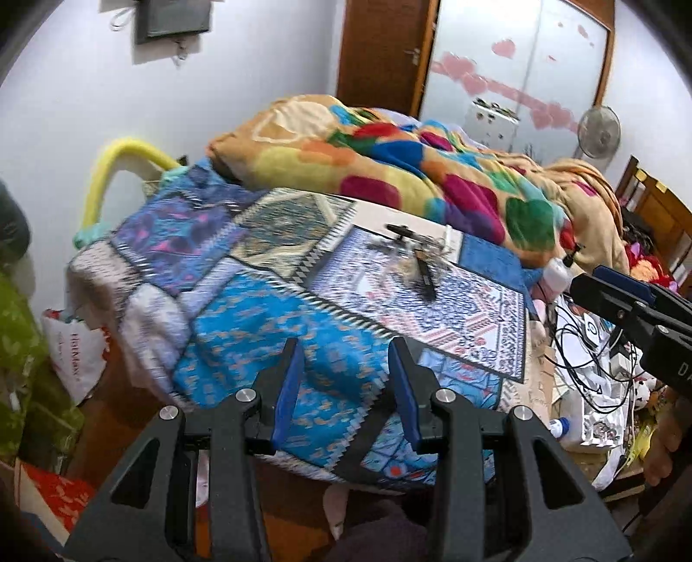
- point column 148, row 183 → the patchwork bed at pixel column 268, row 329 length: 1164 mm
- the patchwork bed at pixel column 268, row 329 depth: 314 mm
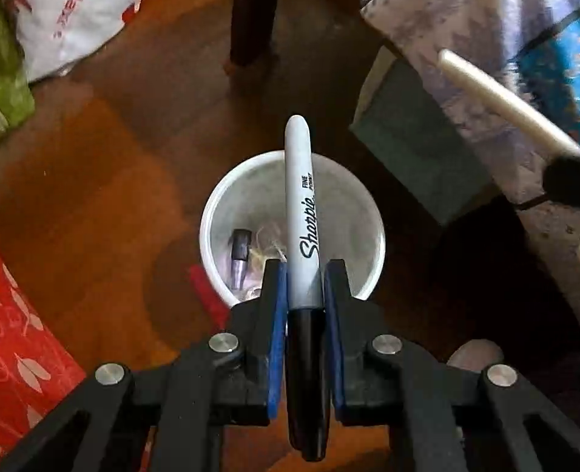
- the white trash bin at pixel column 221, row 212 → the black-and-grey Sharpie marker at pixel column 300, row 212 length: 273 mm
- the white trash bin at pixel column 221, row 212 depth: 393 mm
